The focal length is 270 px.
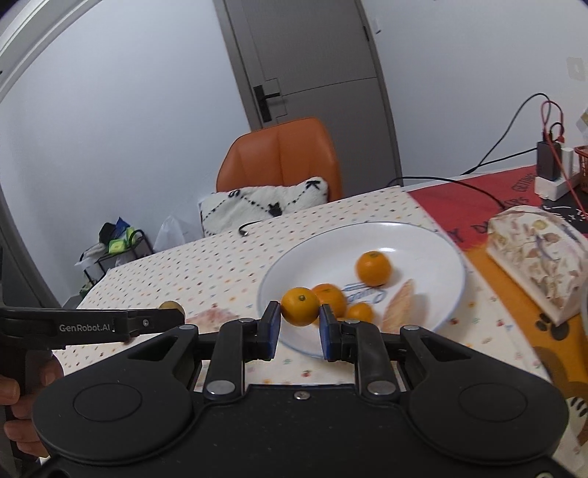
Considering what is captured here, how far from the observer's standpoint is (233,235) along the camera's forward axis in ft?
1.757

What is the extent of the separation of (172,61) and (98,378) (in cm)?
190.9

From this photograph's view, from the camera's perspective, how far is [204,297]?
36.8cm

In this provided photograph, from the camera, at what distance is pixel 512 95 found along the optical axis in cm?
54.4

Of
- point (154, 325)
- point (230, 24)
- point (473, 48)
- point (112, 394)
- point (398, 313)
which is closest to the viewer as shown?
point (112, 394)

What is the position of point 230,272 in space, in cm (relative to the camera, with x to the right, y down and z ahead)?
(-11.0, 4.6, 41.1)

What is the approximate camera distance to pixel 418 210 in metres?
0.414

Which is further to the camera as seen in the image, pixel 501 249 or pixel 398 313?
pixel 501 249

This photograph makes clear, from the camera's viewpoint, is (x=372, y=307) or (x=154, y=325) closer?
(x=154, y=325)

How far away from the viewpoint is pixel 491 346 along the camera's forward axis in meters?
0.178

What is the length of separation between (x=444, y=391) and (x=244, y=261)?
1.308ft

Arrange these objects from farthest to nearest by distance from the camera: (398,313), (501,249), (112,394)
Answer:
1. (501,249)
2. (398,313)
3. (112,394)

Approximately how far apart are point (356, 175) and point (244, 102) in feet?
2.848

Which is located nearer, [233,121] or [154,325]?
[154,325]

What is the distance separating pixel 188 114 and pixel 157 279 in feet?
4.725

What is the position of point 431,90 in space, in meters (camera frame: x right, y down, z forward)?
(0.589, -0.693, 1.011)

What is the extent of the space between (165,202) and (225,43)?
1.141m

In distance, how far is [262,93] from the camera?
1.485m

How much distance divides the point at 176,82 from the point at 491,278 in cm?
185.6

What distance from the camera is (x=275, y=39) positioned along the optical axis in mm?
1326

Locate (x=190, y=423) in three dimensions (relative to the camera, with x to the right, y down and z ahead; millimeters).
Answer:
(-23, 36, 43)

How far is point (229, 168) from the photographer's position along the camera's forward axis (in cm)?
97.6

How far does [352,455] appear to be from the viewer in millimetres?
37
